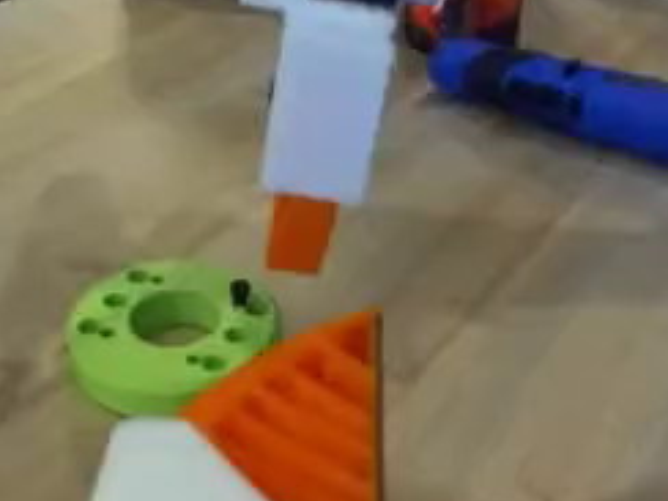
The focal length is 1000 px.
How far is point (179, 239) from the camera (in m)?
0.501
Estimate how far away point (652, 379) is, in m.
0.438
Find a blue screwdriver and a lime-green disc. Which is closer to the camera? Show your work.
Blue screwdriver: at (661, 121), depth: about 56.7 cm
Lime-green disc: at (173, 324), depth: about 44.3 cm
Comparison: 44.3 < 56.7
Closer to the camera: lime-green disc
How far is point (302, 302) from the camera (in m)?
0.466
